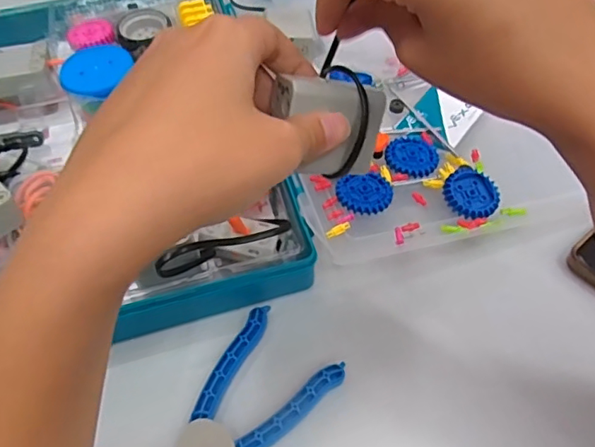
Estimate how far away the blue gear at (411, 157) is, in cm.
40.4
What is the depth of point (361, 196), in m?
0.372
